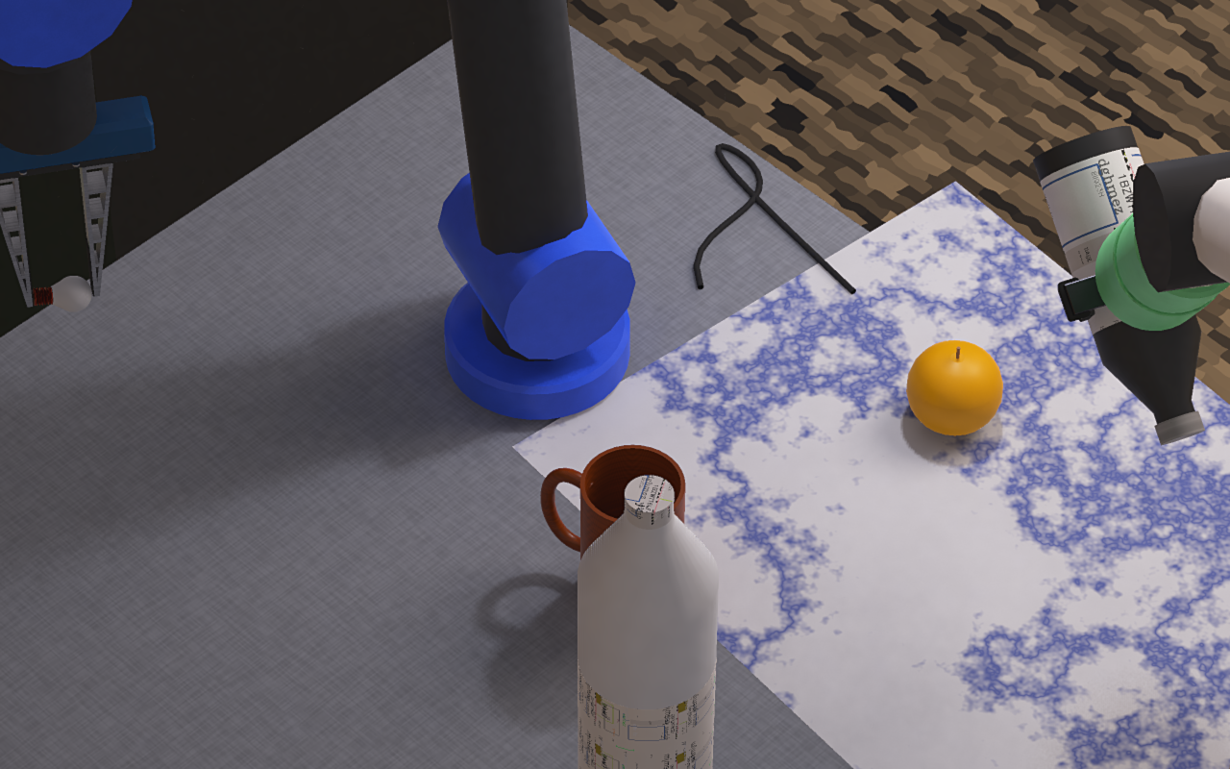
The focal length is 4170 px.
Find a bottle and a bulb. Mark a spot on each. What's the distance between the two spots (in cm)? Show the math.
Bottle: pixel (647, 639), depth ≈ 256.4 cm
Bulb: pixel (65, 294), depth ≈ 275.1 cm
Offset in the image plane ≈ 43.9 cm
Depth offset = 275.1 - 256.4 = 18.7 cm
Total distance = √(offset in the image plane² + depth offset²) = √(43.9² + 18.7²) = 47.7 cm
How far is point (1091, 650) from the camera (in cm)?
284.7
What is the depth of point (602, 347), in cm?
298.7
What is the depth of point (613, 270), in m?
2.915
